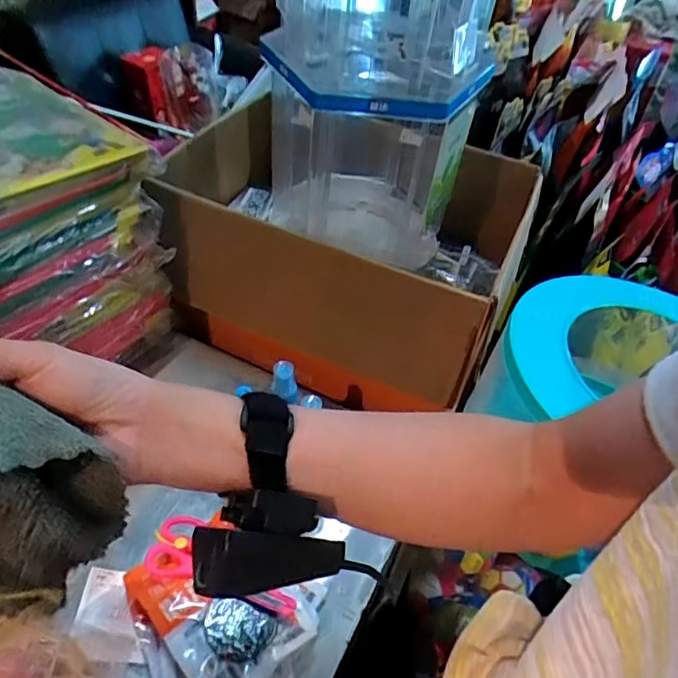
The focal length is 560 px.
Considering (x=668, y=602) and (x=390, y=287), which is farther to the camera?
(x=390, y=287)

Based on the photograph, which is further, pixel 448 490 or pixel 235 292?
pixel 235 292

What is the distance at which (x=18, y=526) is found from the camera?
0.779ft

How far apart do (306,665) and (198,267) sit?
38.3 cm

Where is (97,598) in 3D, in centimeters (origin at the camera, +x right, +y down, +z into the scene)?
(-19.4, 20.8, 45.3)

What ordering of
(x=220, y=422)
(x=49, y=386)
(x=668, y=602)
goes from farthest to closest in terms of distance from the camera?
(x=220, y=422) > (x=49, y=386) > (x=668, y=602)

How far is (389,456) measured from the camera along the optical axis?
0.29 m

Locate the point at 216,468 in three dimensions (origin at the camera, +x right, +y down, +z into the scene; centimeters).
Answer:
(-6.1, 6.4, 27.9)

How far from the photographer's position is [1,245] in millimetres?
435

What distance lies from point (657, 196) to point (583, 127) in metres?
0.29

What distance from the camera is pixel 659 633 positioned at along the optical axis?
214 mm

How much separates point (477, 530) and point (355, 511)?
0.219 ft

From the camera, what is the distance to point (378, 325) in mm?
556

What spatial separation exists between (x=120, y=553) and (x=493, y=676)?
31.8 centimetres

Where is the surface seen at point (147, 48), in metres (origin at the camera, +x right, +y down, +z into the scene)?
(-0.622, -0.943, 1.838)

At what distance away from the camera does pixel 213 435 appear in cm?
28.0

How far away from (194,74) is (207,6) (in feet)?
3.54

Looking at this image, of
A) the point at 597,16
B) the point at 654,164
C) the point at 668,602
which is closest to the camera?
the point at 668,602

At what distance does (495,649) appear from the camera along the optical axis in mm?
379

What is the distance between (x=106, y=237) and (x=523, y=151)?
0.60 m

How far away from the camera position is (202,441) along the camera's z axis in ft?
0.91

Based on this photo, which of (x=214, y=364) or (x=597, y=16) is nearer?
(x=214, y=364)

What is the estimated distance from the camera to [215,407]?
287mm
